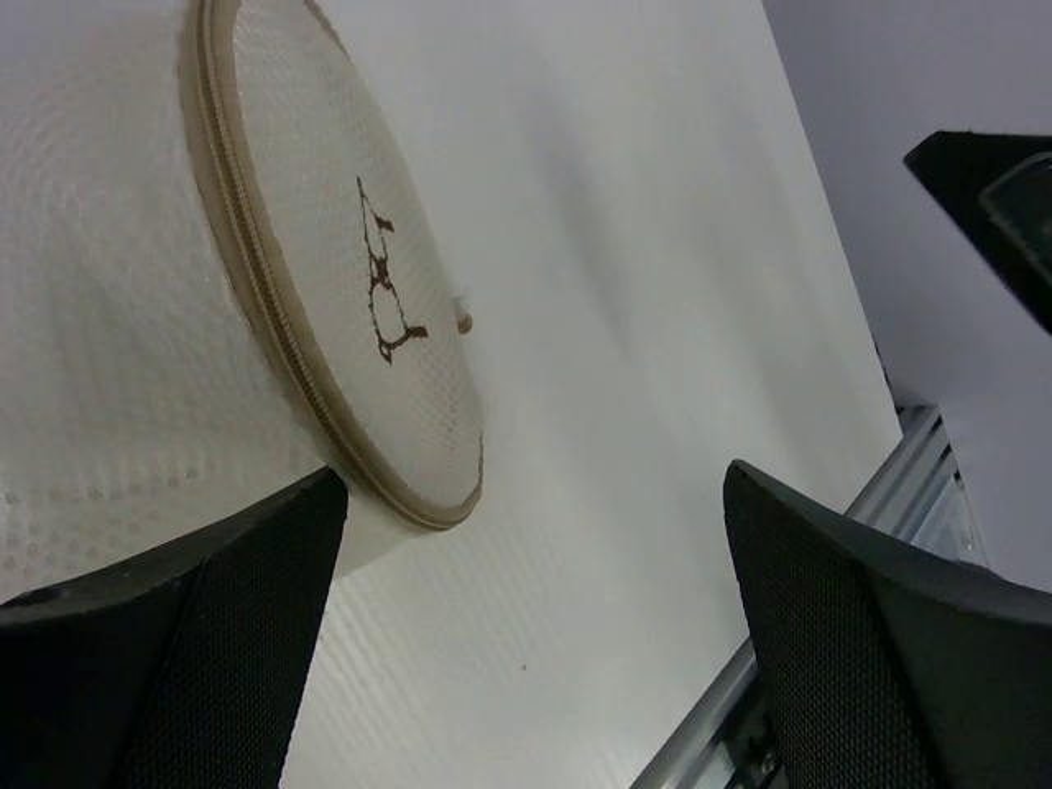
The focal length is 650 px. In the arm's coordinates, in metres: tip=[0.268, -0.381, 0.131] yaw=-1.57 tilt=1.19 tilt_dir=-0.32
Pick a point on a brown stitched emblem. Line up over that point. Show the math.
Brown stitched emblem: at (382, 286)
Spot straight below the gripper: (414, 489)
Gap right in the image ≈ -0.013 m
Gap up in the image ≈ 0.061 m
Image right, in the arm's axes = (cos(yaw), sin(yaw)) = (cos(-1.57), sin(-1.57)) = (0.001, -1.000)
Image up, in the arm's axes = (-sin(yaw), cos(yaw)) = (1.000, 0.001)
Move = gap right · image right + gap up · image up = -0.013 · (0.001, -1.000) + 0.061 · (1.000, 0.001) = (0.061, 0.013) m
Goal = tip + move = (0.268, -0.381) + (0.061, 0.013) = (0.329, -0.368) m
Length of the move = √(0.061² + 0.013²) = 0.062 m
Lined up before moving (within 0.02 m)? 0.062 ≥ 0.02, so no
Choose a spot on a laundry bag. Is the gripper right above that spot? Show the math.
Laundry bag: at (158, 270)
Spot straight below the gripper: (414, 489)
Gap right in the image ≈ -0.067 m
Gap up in the image ≈ 0.073 m
Image right, in the arm's axes = (cos(yaw), sin(yaw)) = (cos(-1.57), sin(-1.57)) = (0.001, -1.000)
Image up, in the arm's axes = (-sin(yaw), cos(yaw)) = (1.000, 0.001)
Move = gap right · image right + gap up · image up = -0.067 · (0.001, -1.000) + 0.073 · (1.000, 0.001) = (0.073, 0.067) m
Goal = tip + move = (0.268, -0.381) + (0.073, 0.067) = (0.341, -0.314) m
Length of the move = √(0.073² + 0.067²) = 0.099 m
Lined up (within 0.02 m)? 0.099 ≥ 0.02, so no
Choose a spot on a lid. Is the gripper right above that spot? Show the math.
Lid: at (313, 204)
Spot straight below the gripper: (414, 489)
Gap right in the image ≈ -0.043 m
Gap up in the image ≈ 0.070 m
Image right, in the arm's axes = (cos(yaw), sin(yaw)) = (cos(-1.57), sin(-1.57)) = (0.001, -1.000)
Image up, in the arm's axes = (-sin(yaw), cos(yaw)) = (1.000, 0.001)
Move = gap right · image right + gap up · image up = -0.043 · (0.001, -1.000) + 0.070 · (1.000, 0.001) = (0.070, 0.043) m
Goal = tip + move = (0.268, -0.381) + (0.070, 0.043) = (0.338, -0.338) m
Length of the move = √(0.070² + 0.043²) = 0.082 m
Lined up (within 0.02 m)? 0.082 ≥ 0.02, so no
